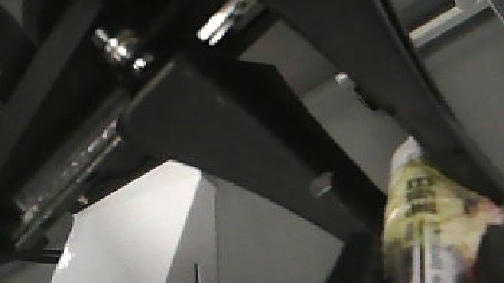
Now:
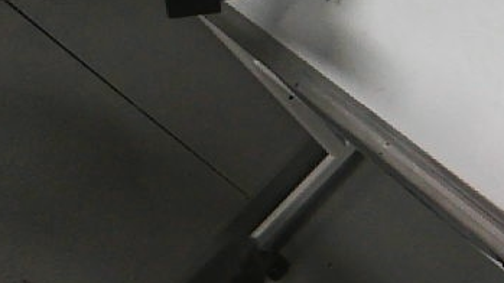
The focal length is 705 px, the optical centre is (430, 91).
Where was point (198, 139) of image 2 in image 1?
out of view
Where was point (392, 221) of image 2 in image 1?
[500, 90]
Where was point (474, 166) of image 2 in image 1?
out of view
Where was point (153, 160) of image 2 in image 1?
out of view
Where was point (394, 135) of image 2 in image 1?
out of view
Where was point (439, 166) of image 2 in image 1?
out of view
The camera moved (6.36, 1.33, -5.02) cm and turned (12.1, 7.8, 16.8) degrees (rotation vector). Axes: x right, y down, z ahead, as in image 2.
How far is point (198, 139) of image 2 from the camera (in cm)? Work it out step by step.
Same point in image 1: out of view, so can't triangulate
Estimated depth ~ 125.4 cm
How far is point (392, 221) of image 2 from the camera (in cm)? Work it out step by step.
Same point in image 1: (500, 90)
Lens distortion: small
Corrected for the turn = (500, 90) rotated by (-12.1, -7.8, -16.8) degrees = (424, 232)
Disparity in x = 424 - 392 = 32 px
Pixels from centre = 424 - 430 = -6 px
Depth = (focal length * move right - pixels from centre * move ahead) / disparity = (705 * 6.36 - (-6) * (-5.02)) / 32 = (4483.8 - 30.12) / 32 = 4453.68 / 32 = 139.2 cm
